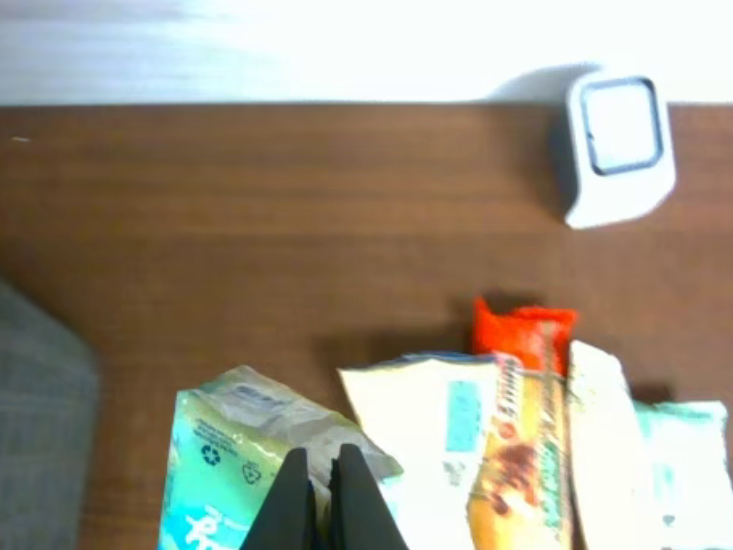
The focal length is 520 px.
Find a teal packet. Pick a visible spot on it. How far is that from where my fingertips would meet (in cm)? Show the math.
Where the fingertips would meet: pixel (323, 475), depth ≈ 9.5 cm
Teal packet: pixel (683, 425), depth ≈ 44.5 cm
Ahead = object depth - fingertip depth = 44.5 - 9.5 = 35.0 cm
Right of the fingertips ≈ 30.7 cm
Down from the fingertips ≈ 8.2 cm
Total distance = √(ahead² + right² + down²) = √(35.0² + 30.7² + 8.2²) = 47.3 cm
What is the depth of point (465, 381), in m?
0.448
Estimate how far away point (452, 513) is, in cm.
42.6
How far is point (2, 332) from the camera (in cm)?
30.0
